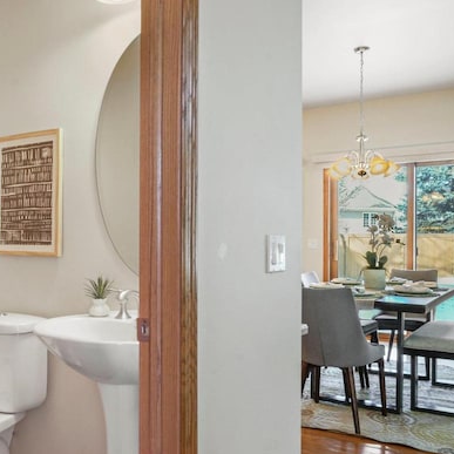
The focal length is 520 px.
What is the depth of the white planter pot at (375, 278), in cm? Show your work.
Opposite edges: (362, 278), (386, 278)
True size ≈ 17.7 cm
Apparent size = 386 − 362 = 24 px
Distance = focal length × true size ÷ apparent size = 520 × 17.7 ÷ 24 = 383.5 cm
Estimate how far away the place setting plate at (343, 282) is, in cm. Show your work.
Opposite edges: (331, 279), (361, 284)
True size ≈ 24.0 cm
Apparent size = √((361 − 331)² + (284 − 279)²) = 30 px
Distance = focal length × true size ÷ apparent size = 520 × 24.0 ÷ 30 = 416.0 cm
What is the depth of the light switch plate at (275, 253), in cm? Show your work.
Opposite edges: (276, 234), (276, 272)
True size ≈ 11.0 cm
Apparent size = 272 − 234 = 38 px
Distance = focal length × true size ÷ apparent size = 520 × 11.0 ÷ 38 = 150.5 cm
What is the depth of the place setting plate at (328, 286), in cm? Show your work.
Opposite edges: (306, 287), (345, 287)
True size ≈ 28.6 cm
Apparent size = 345 − 306 = 39 px
Distance = focal length × true size ÷ apparent size = 520 × 28.6 ÷ 39 = 381.3 cm
